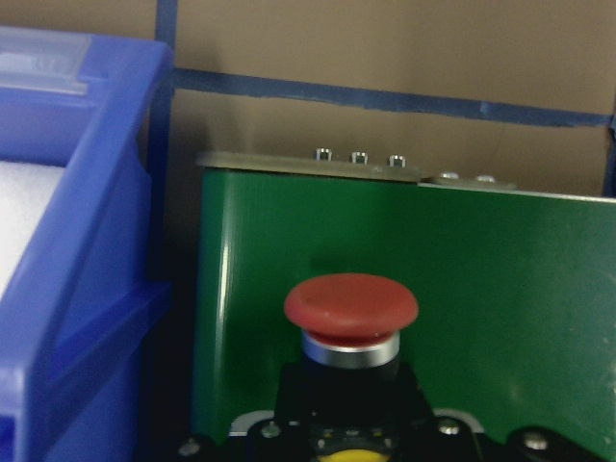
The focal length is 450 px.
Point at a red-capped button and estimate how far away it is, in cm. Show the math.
Position in the image: (351, 308)
Edges: (285, 309), (418, 309)
Span in the image = 418 − 285 = 133 px
Actual span ≈ 4.1 cm
Depth = focal length × actual span / span in the image = 450 × 4.1 / 133 = 13.9 cm
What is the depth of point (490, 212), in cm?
17.7
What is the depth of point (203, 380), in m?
0.173
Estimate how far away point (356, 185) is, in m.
0.170
